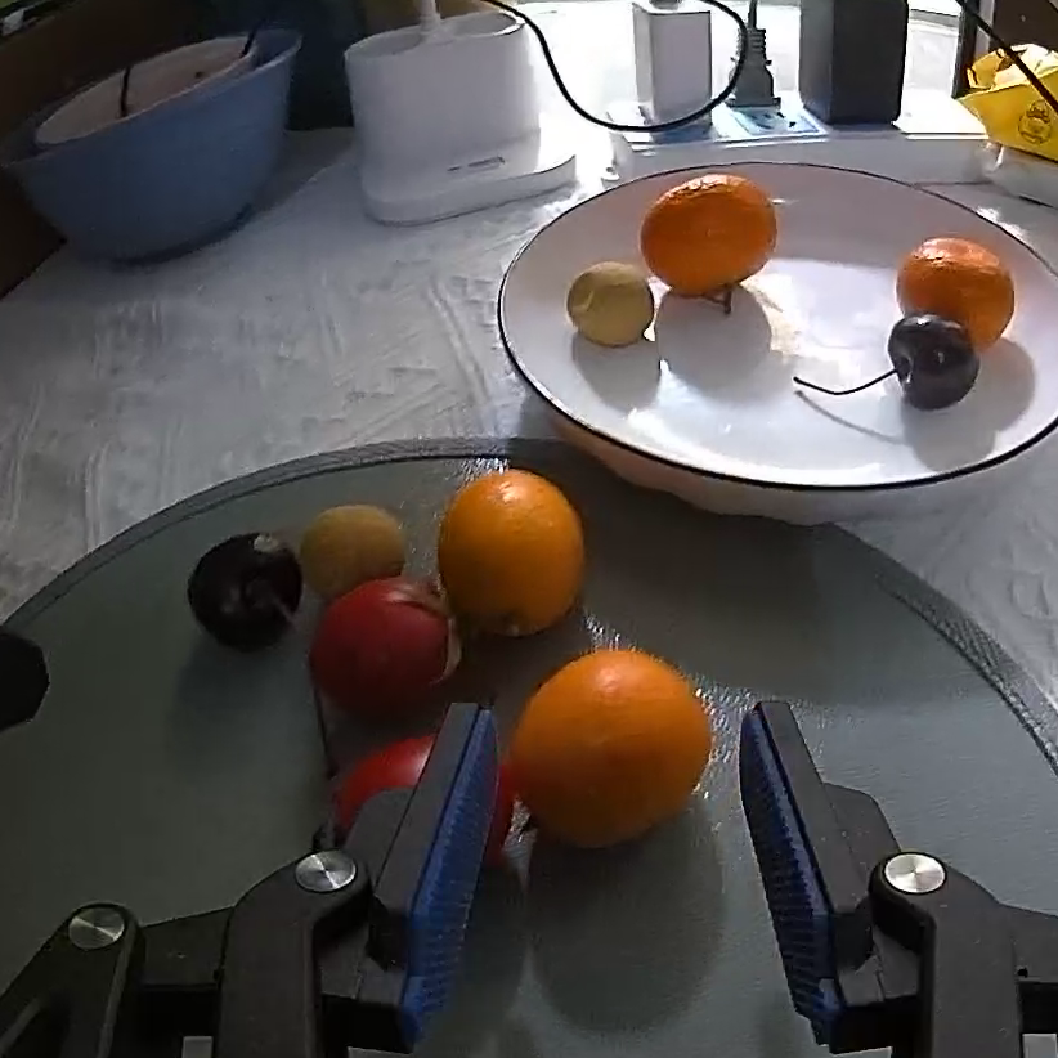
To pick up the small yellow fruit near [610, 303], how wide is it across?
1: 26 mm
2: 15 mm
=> 1: 26 mm
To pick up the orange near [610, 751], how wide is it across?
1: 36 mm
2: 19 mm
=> 1: 36 mm
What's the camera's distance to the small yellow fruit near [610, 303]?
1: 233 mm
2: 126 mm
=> 1: 233 mm
